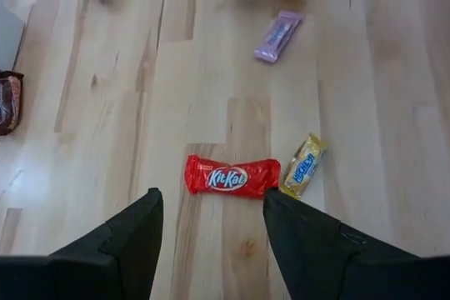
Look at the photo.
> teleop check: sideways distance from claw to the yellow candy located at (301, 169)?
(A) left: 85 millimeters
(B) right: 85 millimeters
B
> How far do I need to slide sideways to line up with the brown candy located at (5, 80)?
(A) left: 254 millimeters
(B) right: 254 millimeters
A
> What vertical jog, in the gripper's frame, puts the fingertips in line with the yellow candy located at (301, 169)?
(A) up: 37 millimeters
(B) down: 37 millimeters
B
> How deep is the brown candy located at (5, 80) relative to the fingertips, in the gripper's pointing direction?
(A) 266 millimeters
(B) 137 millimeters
A
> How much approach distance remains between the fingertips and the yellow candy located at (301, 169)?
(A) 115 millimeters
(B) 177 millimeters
A
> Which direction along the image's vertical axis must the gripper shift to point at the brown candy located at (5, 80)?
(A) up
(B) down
A
